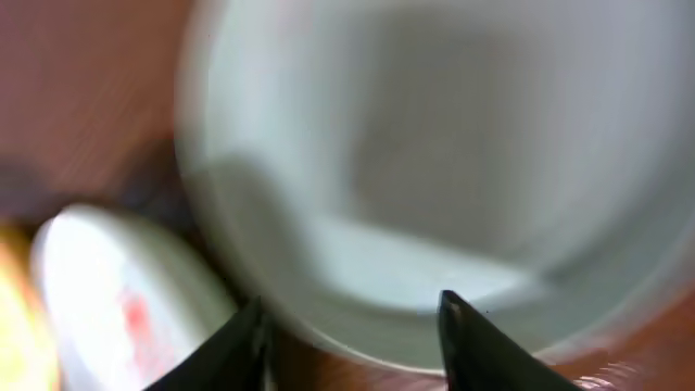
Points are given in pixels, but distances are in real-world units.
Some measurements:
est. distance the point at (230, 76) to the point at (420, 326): 148 millimetres
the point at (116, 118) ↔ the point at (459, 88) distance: 211 millimetres
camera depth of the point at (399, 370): 145 millimetres
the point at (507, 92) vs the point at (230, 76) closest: the point at (507, 92)
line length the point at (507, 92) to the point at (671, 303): 83 millimetres
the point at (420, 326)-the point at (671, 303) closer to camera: the point at (671, 303)
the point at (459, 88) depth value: 131 millimetres
